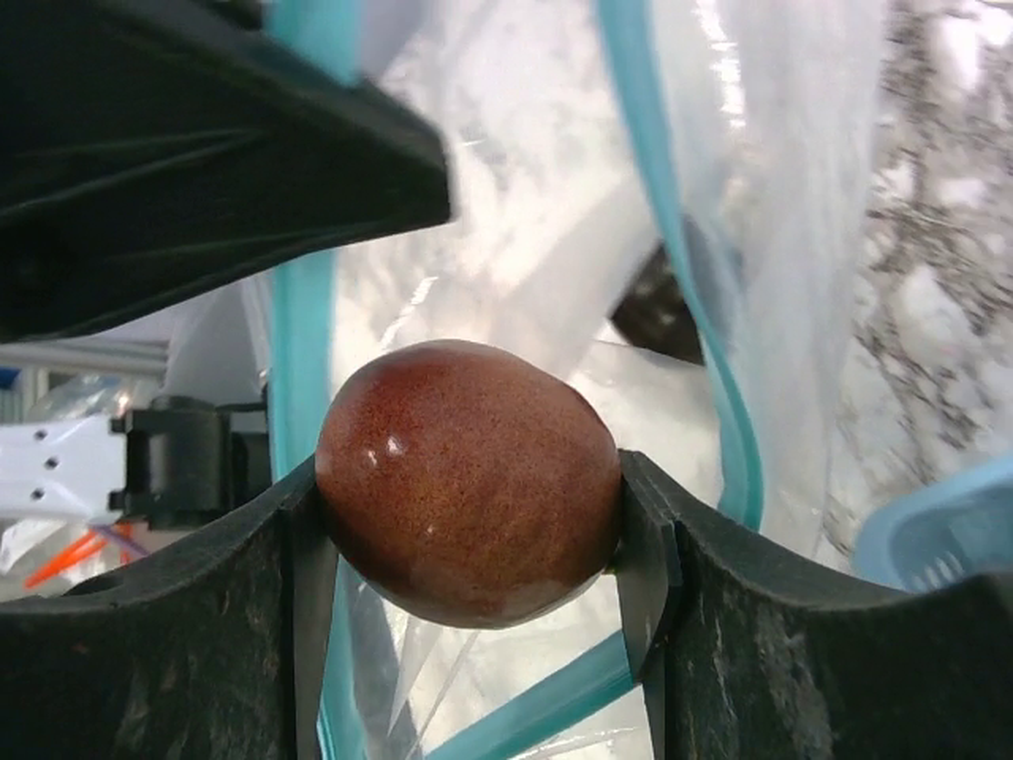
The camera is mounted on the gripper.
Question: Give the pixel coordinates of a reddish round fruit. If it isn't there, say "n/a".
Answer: column 467, row 467

